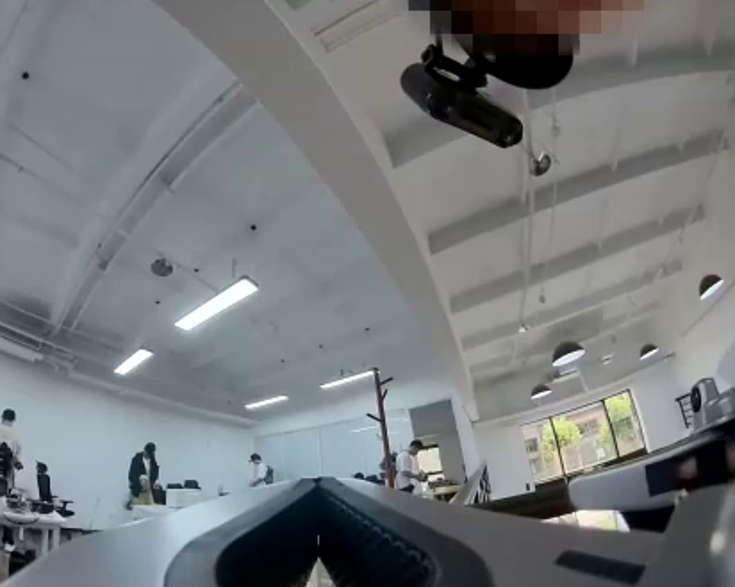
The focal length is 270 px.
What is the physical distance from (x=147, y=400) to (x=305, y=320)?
3.994 meters

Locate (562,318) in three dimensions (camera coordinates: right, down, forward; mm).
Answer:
(4131, 360, 5271)

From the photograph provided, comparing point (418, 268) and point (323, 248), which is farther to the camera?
point (323, 248)

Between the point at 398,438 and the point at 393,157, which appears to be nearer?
the point at 393,157

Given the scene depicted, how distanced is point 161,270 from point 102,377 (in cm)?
380.8

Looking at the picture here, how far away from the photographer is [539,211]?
340.8 centimetres

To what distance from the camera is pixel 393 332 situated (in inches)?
220.63

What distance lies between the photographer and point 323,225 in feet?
10.571

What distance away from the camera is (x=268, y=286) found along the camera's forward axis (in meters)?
3.823

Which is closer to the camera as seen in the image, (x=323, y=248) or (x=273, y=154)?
(x=273, y=154)

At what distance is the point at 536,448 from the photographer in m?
6.286

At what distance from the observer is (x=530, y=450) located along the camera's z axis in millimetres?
6307

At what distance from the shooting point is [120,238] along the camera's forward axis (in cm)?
231.3

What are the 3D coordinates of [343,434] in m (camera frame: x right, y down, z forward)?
(-0.478, 3.216, 5.604)

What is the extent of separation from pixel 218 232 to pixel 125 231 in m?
1.064

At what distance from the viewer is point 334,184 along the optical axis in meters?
1.105

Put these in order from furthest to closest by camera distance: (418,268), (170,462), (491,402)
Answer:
(491,402)
(170,462)
(418,268)

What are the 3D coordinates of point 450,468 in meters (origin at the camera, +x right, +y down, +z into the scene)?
(1.881, 3.540, 4.880)

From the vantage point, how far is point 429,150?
2.507 meters

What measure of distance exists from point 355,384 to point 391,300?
2.591 meters

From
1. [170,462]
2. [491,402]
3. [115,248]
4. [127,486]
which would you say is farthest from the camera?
[491,402]

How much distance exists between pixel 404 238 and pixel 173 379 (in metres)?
5.888

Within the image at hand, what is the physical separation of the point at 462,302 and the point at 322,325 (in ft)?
8.487
